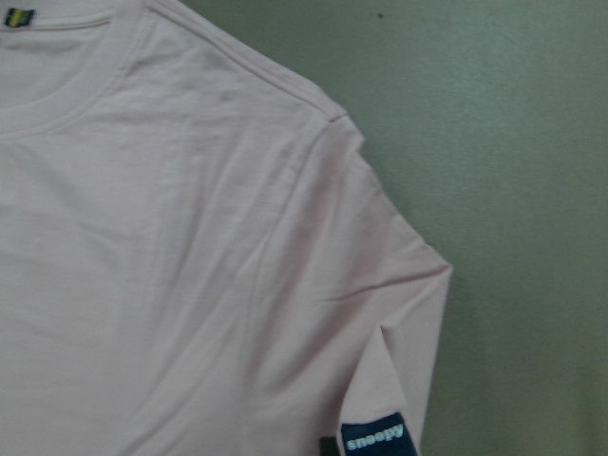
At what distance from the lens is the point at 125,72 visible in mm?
245

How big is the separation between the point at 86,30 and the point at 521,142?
0.807ft

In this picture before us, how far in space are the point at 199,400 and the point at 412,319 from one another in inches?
4.19

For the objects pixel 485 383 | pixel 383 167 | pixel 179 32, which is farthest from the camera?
pixel 179 32

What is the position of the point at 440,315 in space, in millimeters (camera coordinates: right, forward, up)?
(64, 207, -42)

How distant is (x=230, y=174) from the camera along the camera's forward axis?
0.749 ft

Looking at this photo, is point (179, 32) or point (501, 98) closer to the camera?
point (501, 98)

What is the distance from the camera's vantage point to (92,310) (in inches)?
8.60

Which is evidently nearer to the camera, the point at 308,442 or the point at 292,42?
the point at 308,442

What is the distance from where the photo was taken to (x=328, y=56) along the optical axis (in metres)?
0.238

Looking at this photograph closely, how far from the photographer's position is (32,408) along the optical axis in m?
0.211

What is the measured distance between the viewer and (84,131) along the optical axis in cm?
24.0

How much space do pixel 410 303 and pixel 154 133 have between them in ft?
0.524

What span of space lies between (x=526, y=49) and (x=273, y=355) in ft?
0.669

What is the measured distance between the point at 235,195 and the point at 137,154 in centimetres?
5.9

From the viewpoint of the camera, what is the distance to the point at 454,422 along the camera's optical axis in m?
0.197

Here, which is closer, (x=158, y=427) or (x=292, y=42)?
(x=158, y=427)

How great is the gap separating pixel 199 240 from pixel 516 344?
0.159m

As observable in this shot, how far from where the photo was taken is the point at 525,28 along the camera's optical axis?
232 millimetres

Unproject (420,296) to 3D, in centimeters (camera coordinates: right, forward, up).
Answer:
(5.5, 20.9, -3.3)

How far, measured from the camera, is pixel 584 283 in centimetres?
20.5

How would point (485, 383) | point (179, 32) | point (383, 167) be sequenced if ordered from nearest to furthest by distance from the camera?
point (485, 383) < point (383, 167) < point (179, 32)

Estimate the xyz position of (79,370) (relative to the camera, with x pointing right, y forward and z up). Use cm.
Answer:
(-11.0, 21.3, -7.0)
